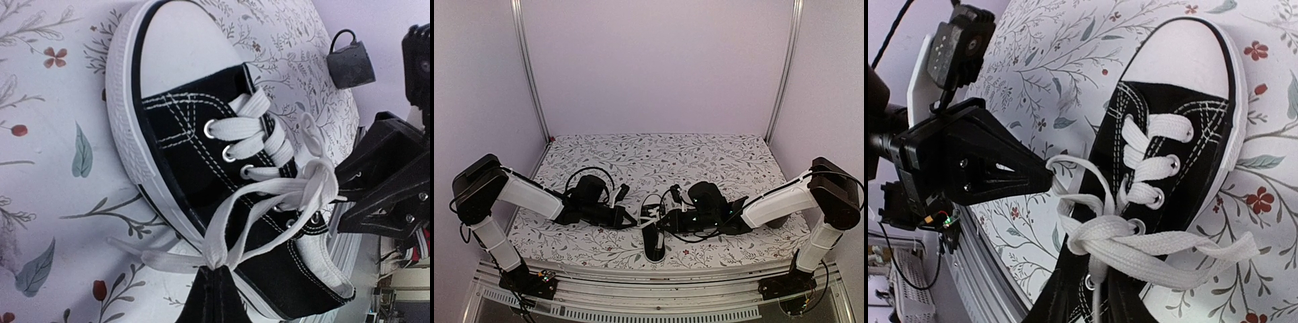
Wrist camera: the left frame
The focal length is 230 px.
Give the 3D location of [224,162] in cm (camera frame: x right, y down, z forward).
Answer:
(0.6, 0.2, 11.6)

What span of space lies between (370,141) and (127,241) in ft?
0.548

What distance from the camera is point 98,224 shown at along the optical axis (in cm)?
9.8

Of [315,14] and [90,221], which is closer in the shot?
[90,221]

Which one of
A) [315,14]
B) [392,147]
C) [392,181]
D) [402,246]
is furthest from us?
[402,246]

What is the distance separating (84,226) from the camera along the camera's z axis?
9.3 cm

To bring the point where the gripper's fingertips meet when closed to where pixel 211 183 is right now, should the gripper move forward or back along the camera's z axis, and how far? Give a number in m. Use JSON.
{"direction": "forward", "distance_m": 0.018}

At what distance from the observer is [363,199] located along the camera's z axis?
4.41 inches

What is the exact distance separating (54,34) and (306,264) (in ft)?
0.729

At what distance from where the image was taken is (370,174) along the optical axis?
14.9 centimetres

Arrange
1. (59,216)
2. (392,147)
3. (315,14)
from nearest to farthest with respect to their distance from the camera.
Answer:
(59,216) → (392,147) → (315,14)

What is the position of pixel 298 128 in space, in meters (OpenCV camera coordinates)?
(0.099, -0.035, 0.251)

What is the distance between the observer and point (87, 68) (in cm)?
10.4

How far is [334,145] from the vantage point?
0.339 metres

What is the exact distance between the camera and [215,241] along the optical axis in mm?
92

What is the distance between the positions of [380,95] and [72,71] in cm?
72.9

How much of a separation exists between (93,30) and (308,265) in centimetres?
21.4

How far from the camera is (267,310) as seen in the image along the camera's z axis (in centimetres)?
13.8

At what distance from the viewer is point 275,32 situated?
0.262 m

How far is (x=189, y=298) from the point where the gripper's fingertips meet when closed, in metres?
0.029

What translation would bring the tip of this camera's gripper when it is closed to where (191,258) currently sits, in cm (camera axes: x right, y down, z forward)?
(-1.2, 0.1, 2.0)

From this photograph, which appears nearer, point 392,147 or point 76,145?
point 76,145

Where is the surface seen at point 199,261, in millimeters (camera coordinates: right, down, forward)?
(-7, 54, 113)

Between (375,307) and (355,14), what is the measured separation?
94.6 centimetres

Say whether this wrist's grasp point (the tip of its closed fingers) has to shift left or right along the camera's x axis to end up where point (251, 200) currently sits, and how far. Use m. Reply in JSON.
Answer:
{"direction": "right", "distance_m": 0.021}

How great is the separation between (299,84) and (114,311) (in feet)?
0.996

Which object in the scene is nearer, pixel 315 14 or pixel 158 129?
pixel 158 129
